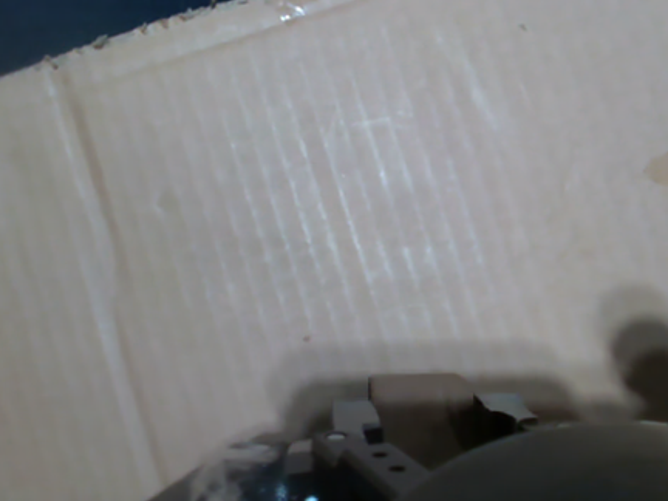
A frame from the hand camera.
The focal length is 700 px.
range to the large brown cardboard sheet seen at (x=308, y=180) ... 0.245m
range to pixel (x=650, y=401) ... 0.242m
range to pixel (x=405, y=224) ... 0.245m
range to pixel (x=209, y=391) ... 0.241m
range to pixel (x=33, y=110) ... 0.245m
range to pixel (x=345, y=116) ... 0.246m
